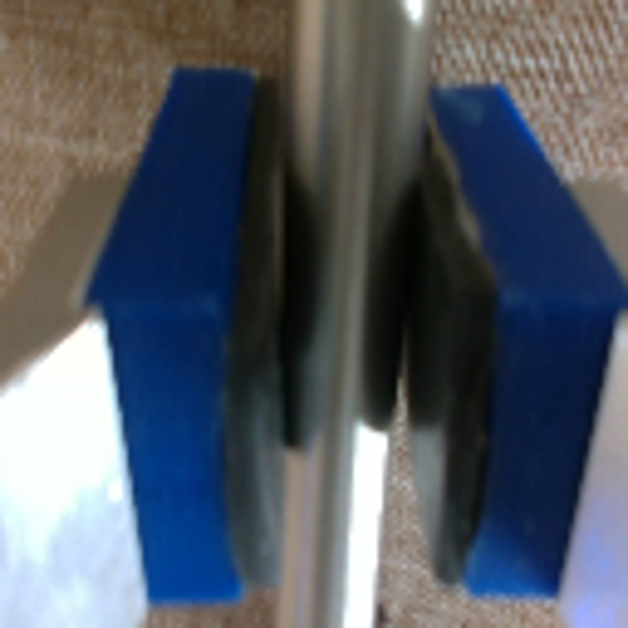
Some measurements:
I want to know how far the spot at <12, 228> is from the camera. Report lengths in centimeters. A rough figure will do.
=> 25 centimeters
